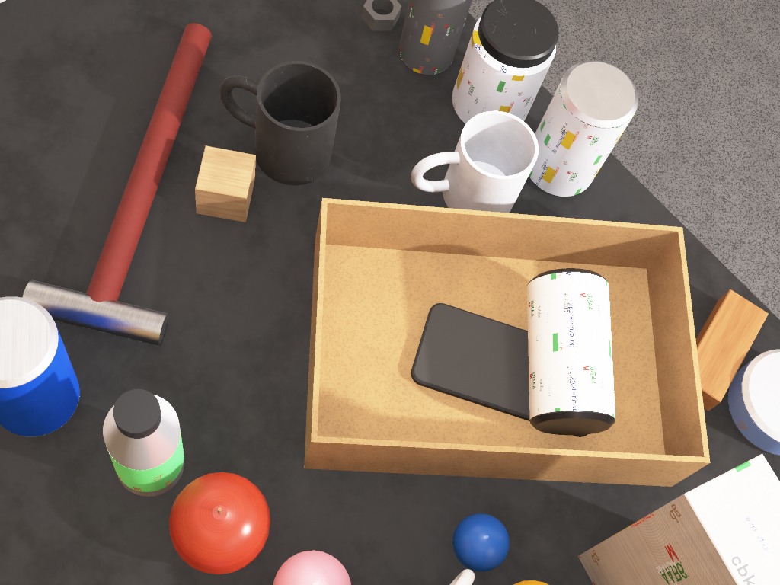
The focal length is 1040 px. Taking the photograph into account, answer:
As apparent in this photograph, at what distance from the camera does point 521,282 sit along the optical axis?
2.954 feet

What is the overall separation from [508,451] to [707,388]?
8.08 inches

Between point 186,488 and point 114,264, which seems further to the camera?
point 114,264

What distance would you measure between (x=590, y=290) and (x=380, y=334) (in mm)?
176

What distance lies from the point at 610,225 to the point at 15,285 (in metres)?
0.486

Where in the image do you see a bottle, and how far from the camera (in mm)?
(145,442), 688 mm

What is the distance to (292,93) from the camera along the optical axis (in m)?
0.897

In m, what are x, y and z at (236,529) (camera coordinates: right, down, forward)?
(-0.107, 0.164, 0.720)

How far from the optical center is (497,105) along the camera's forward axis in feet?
2.998

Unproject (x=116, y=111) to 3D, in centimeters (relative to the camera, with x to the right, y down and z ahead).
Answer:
(-24.1, -16.0, 91.6)

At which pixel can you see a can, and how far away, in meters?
(582, 126), 0.844 meters

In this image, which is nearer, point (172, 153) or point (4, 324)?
point (4, 324)

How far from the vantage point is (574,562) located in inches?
31.86

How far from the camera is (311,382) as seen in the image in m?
0.783

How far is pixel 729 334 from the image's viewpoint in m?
0.883

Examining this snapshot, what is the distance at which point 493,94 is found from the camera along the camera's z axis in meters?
0.902

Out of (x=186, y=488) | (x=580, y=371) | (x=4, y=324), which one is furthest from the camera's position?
(x=580, y=371)

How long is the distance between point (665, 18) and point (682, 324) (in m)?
1.261

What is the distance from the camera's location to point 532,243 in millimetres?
882
